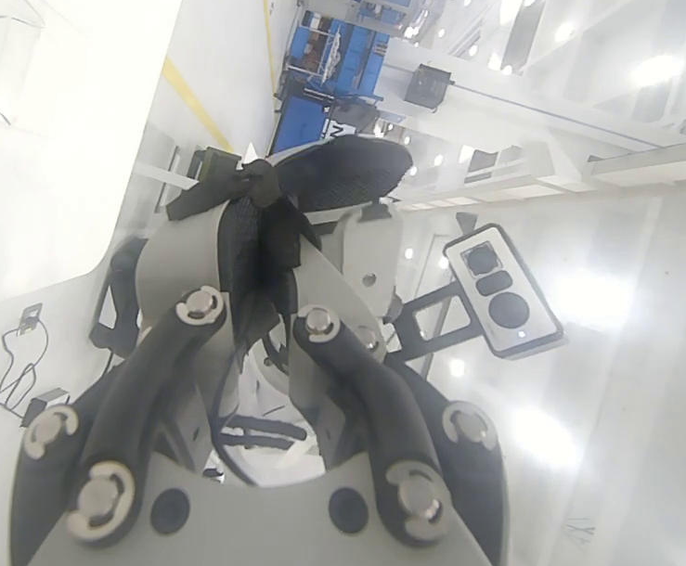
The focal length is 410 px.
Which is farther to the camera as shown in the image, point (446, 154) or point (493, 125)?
point (446, 154)

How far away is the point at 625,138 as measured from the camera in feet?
15.75

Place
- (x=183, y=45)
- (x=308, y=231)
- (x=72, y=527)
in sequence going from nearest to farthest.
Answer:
1. (x=72, y=527)
2. (x=308, y=231)
3. (x=183, y=45)

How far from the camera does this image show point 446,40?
237.47 inches

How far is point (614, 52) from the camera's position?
4.82 metres

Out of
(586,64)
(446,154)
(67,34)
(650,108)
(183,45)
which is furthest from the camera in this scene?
(446,154)

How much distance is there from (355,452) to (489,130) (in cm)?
577.8

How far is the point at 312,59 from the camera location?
215.84 inches

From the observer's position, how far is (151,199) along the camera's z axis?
8.062 ft

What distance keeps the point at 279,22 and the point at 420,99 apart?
6.475 feet

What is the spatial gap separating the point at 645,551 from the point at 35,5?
15.880ft

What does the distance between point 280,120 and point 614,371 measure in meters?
4.83

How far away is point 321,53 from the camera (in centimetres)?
543.2

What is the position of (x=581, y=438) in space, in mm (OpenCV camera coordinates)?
(2044, 1309, 4448)

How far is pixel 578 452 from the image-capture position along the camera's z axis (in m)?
4.46

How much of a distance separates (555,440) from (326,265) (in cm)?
513.4

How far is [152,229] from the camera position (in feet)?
8.72

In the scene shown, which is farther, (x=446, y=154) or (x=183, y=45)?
(x=446, y=154)

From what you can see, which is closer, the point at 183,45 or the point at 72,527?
the point at 72,527

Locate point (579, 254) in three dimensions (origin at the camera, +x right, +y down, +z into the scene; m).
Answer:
(2.522, -0.392, 5.121)

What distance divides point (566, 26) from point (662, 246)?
9.895ft

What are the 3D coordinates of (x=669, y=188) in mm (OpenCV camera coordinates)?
(2929, -938, 4321)

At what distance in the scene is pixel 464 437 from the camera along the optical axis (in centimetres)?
8.2
